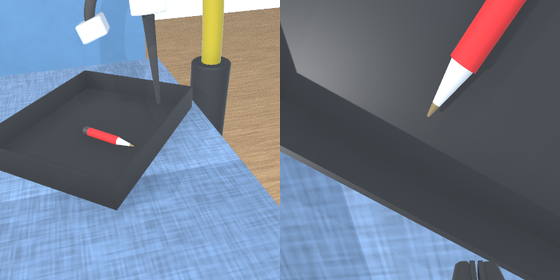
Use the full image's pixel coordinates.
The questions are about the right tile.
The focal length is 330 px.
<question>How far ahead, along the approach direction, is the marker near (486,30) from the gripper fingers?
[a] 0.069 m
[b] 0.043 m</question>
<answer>[b] 0.043 m</answer>
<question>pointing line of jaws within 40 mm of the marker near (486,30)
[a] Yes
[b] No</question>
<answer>[b] No</answer>
